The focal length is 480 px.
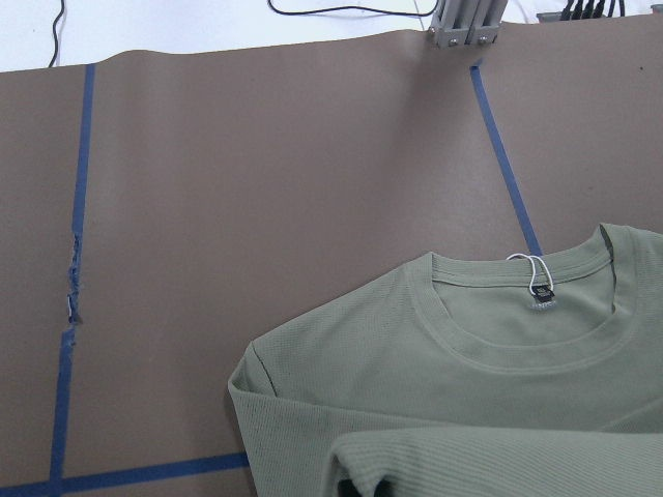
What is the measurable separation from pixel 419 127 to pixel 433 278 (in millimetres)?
160

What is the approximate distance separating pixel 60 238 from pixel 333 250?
0.24m

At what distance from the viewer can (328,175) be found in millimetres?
454

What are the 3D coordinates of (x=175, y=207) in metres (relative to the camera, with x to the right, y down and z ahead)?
(-0.142, -0.040, 0.438)

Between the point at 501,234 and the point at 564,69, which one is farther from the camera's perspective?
the point at 564,69

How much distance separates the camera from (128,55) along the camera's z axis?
0.51 meters

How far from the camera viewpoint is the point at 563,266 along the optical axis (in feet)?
1.37

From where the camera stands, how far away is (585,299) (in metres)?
0.41

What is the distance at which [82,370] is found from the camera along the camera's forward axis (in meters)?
0.38

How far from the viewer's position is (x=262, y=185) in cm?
44.9

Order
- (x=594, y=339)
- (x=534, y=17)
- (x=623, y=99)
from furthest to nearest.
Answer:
(x=534, y=17) → (x=623, y=99) → (x=594, y=339)

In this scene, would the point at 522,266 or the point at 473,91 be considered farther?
the point at 473,91

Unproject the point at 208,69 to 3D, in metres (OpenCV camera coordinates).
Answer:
(-0.129, -0.191, 0.506)

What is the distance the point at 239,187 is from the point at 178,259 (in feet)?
0.28

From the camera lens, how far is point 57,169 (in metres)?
0.45

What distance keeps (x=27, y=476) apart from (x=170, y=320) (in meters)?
0.15

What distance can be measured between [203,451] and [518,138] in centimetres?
40.0

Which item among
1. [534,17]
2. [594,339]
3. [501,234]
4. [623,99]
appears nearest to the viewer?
[594,339]

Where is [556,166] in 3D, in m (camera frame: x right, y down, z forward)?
(0.216, -0.082, 0.462)

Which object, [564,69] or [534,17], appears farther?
[534,17]

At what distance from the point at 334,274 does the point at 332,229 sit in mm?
44

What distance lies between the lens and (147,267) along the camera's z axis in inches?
16.33

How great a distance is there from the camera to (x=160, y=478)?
349mm
